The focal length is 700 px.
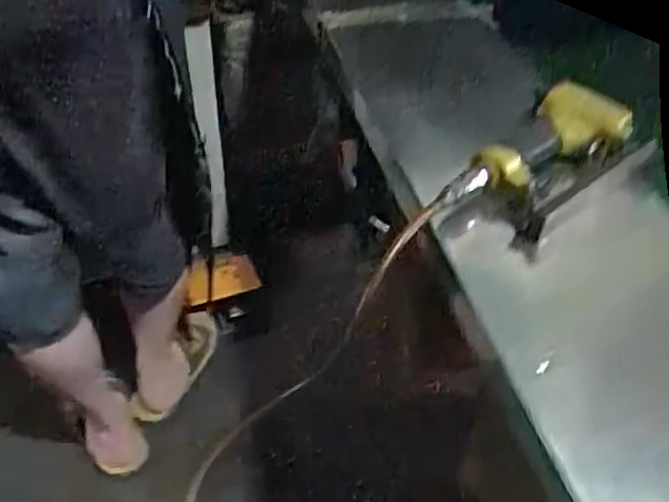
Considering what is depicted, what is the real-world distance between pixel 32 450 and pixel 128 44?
0.79m

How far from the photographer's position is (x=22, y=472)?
1.19 meters

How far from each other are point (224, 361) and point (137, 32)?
79.7 centimetres

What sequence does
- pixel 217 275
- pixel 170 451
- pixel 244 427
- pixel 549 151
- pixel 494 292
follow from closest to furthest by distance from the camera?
pixel 494 292 < pixel 549 151 < pixel 244 427 < pixel 170 451 < pixel 217 275

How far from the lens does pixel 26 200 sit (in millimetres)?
833

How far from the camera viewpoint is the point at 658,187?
0.71 m

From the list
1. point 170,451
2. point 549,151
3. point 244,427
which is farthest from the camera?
point 170,451

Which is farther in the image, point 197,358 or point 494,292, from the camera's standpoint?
point 197,358

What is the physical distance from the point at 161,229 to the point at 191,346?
16.11 inches

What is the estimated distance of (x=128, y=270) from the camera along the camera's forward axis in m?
1.02

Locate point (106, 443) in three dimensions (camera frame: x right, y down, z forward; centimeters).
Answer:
(-39.5, 33.3, 121.3)

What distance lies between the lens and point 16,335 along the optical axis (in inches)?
40.58

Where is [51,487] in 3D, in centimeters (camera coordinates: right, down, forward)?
(-49.2, 41.1, 121.8)

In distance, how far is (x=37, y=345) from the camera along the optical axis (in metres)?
1.06

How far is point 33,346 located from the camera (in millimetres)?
1061

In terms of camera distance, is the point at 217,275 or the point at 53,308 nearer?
the point at 53,308

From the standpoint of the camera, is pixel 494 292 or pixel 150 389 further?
pixel 150 389

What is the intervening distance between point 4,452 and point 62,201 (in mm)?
550

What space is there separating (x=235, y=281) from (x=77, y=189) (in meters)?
0.65

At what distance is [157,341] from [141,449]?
20.5 cm

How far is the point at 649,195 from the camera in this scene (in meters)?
0.70

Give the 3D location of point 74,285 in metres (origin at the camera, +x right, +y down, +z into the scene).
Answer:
(-0.371, 0.049, 1.002)

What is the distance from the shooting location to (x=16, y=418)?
1.14 metres
